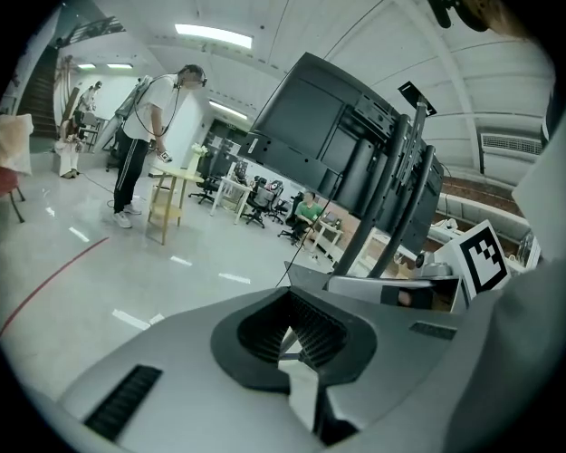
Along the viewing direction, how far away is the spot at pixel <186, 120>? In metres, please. 2.692 metres
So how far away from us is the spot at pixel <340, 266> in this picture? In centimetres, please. 49.3 centimetres
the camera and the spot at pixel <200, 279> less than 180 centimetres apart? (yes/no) yes
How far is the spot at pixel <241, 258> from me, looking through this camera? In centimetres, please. 167.5 centimetres
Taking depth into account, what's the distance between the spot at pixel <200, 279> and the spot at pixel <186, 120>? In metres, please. 4.174 metres
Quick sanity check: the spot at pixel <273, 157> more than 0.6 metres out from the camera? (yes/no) no
